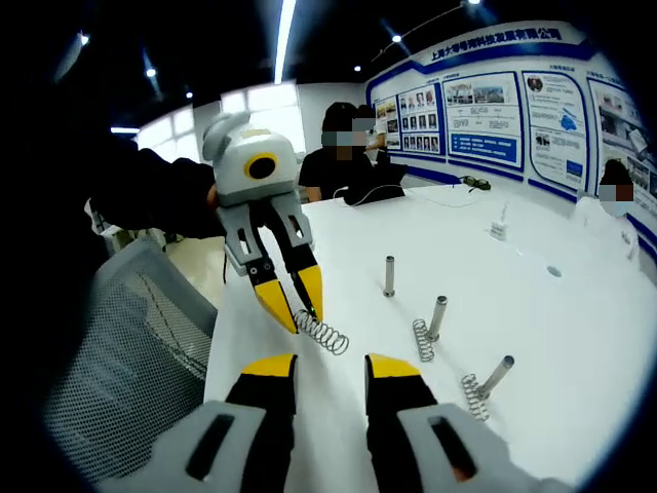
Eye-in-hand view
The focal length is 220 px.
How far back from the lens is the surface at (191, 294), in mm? It's roughly 270 millimetres from the lens.
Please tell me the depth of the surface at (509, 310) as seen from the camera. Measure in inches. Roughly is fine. The surface at (509, 310) sits about 8 inches away.
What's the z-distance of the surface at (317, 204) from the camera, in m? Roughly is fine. Looks like 0.76 metres.
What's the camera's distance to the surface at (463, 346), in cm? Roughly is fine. About 19 centimetres.
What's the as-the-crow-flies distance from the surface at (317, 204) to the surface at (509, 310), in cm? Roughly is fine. About 67 centimetres apart.
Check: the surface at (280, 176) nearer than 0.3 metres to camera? Yes.
